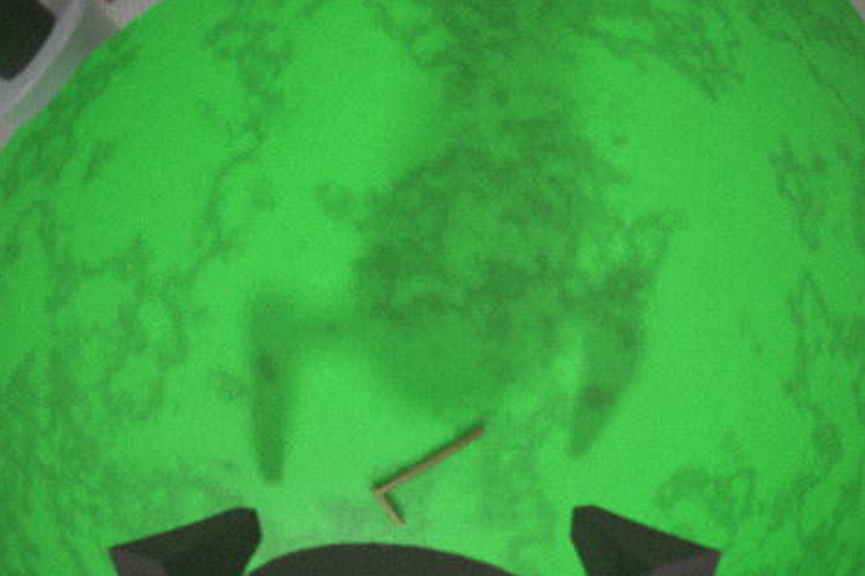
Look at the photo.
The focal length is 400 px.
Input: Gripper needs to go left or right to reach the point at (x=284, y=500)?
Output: left
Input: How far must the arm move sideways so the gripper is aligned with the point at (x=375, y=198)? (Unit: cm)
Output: left 1.2 centimetres
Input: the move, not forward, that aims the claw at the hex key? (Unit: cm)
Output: right 0.2 centimetres / up 1.3 centimetres
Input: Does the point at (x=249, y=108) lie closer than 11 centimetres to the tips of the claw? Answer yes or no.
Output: no
